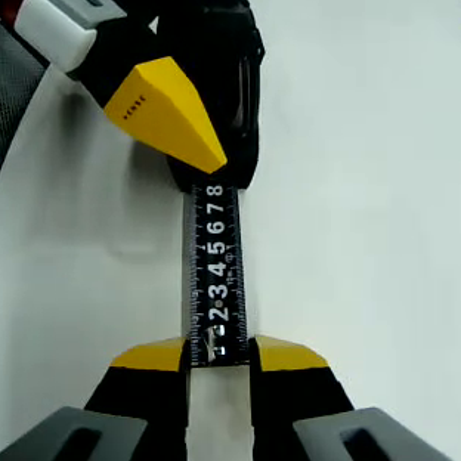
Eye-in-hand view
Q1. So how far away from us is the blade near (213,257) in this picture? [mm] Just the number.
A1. 133

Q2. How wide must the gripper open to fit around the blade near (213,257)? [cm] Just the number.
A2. 2.2

